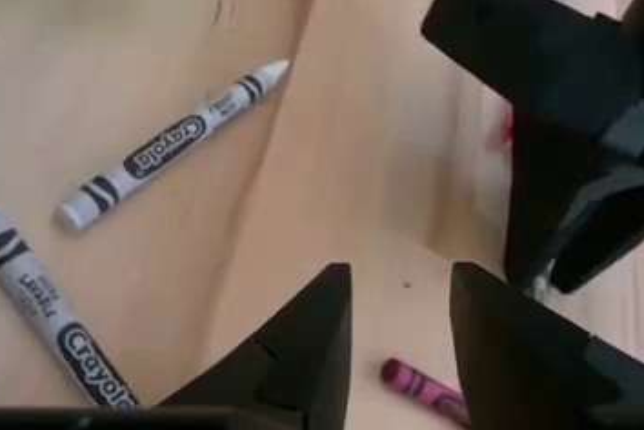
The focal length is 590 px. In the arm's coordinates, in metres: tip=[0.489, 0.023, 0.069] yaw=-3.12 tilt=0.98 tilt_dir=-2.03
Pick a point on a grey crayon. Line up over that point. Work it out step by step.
Grey crayon: at (106, 190)
Where the gripper would land: (239, 347)
Gap right in the image ≈ -0.043 m
Gap up in the image ≈ 0.034 m
Image right, in the arm's axes = (cos(yaw), sin(yaw)) = (cos(-3.12), sin(-3.12)) = (-1.000, -0.022)
Image up, in the arm's axes = (-sin(yaw), cos(yaw)) = (0.022, -1.000)
Move = gap right × image right + gap up × image up = -0.043 × (-1.000, -0.022) + 0.034 × (0.022, -1.000) = (0.044, -0.033) m
Target = tip + move = (0.489, 0.023) + (0.044, -0.033) = (0.533, -0.010) m
Length of the move = √(0.044² + (-0.033)²) = 0.055 m
Lined up already (within 0.02 m)? 0.055 ≥ 0.02, so no
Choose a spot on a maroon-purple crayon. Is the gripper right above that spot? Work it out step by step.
Maroon-purple crayon: at (404, 379)
Where the gripper would land: (239, 347)
Gap right in the image ≈ 0.055 m
Gap up in the image ≈ -0.004 m
Image right, in the arm's axes = (cos(yaw), sin(yaw)) = (cos(-3.12), sin(-3.12)) = (-1.000, -0.022)
Image up, in the arm's axes = (-sin(yaw), cos(yaw)) = (0.022, -1.000)
Move = gap right × image right + gap up × image up = 0.055 × (-1.000, -0.022) + (-0.004) × (0.022, -1.000) = (-0.055, 0.003) m
Target = tip + move = (0.489, 0.023) + (-0.055, 0.003) = (0.434, 0.026) m
Length of the move = √((-0.055)² + 0.003²) = 0.055 m
Lined up (within 0.02 m)? 0.055 ≥ 0.02, so no
